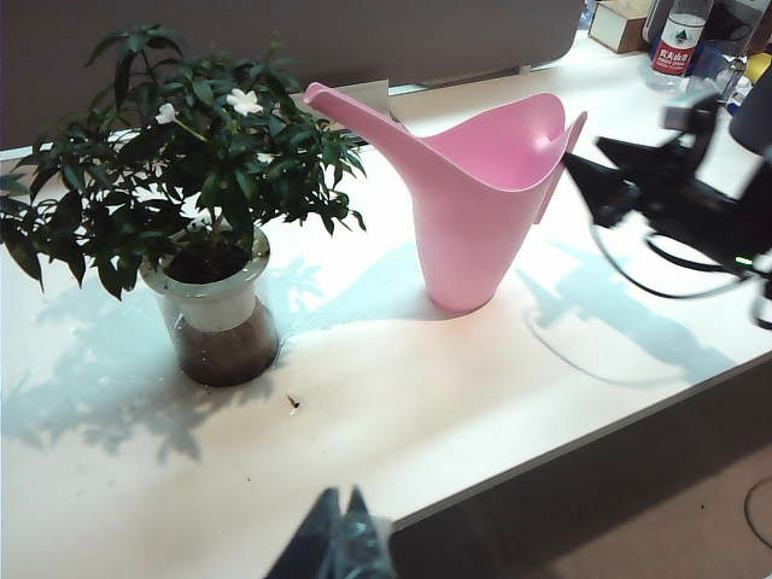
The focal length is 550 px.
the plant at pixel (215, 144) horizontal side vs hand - left
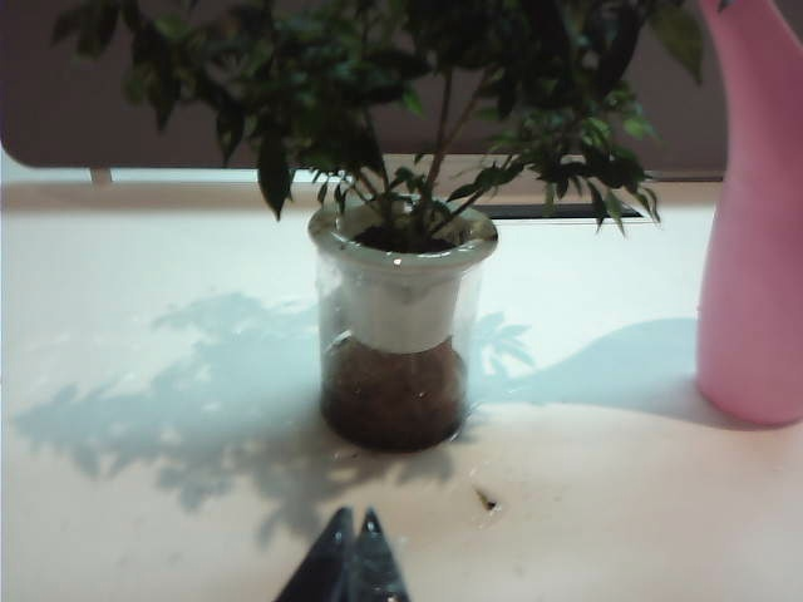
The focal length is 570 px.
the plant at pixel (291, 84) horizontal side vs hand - left
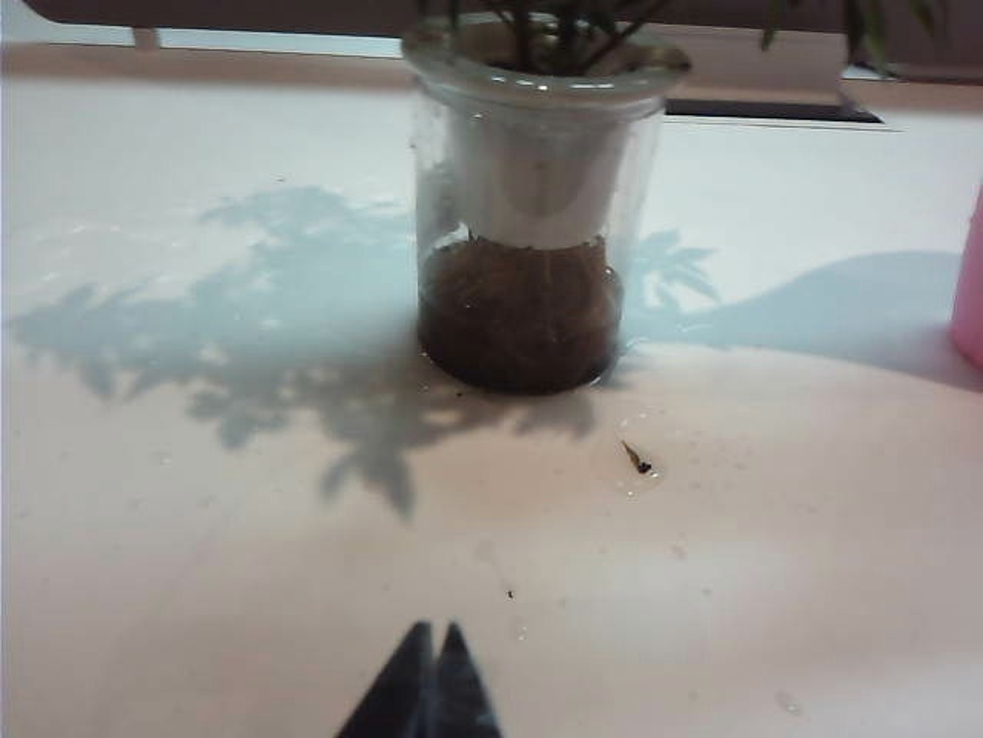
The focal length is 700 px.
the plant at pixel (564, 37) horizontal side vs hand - right
